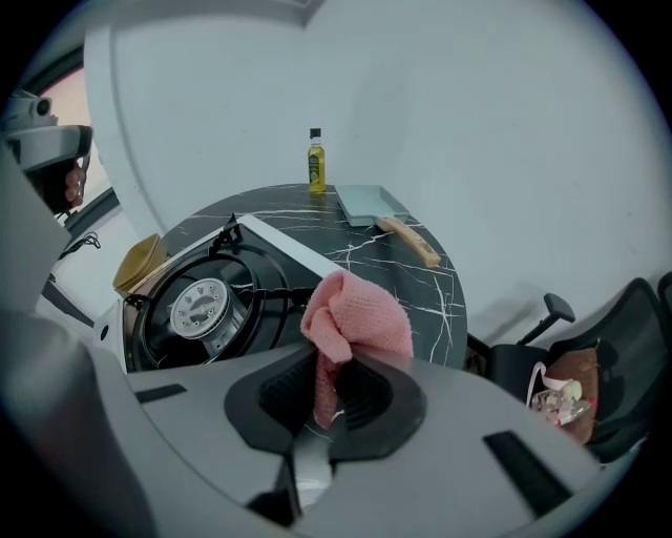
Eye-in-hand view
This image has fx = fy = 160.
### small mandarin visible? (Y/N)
N

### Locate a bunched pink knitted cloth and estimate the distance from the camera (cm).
x=355, y=314, 10.0cm

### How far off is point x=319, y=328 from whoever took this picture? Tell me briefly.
Somewhere near 9.7cm.

